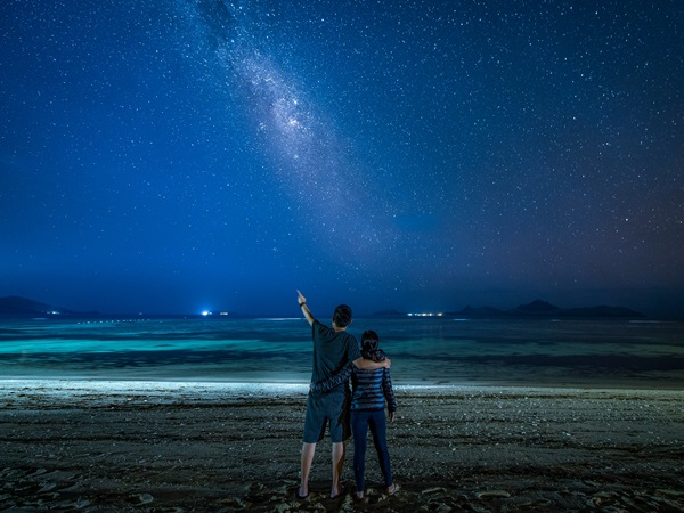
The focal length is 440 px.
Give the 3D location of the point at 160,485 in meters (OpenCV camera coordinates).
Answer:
(-2.38, 3.01, 5.79)

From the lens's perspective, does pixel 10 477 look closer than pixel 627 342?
Yes

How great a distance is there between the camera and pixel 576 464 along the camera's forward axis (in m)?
6.31

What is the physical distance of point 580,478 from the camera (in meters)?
5.76

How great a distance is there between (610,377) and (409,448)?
1733 centimetres

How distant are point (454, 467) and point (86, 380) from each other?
56.7 ft

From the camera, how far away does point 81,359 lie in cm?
3093

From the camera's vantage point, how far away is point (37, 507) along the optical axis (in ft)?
16.7

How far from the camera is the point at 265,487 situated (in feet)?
18.5

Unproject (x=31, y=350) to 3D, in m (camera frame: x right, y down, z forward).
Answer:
(-26.65, 8.14, 38.39)

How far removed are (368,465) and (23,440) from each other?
625 cm

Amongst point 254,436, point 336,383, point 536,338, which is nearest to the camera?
point 336,383

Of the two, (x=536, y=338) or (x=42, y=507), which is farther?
(x=536, y=338)

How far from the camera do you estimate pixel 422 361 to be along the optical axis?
27.7m

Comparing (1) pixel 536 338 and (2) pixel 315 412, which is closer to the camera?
(2) pixel 315 412

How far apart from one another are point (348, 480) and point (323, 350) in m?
2.26

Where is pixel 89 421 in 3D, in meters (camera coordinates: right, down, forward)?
(-5.43, 3.56, 9.57)

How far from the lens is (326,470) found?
6316mm

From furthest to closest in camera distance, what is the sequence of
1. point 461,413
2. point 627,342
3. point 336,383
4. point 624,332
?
point 624,332 > point 627,342 > point 461,413 > point 336,383

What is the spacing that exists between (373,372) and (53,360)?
3213 cm

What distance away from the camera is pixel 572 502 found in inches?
198

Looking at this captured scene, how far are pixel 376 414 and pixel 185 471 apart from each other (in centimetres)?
323

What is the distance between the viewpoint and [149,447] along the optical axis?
7489mm
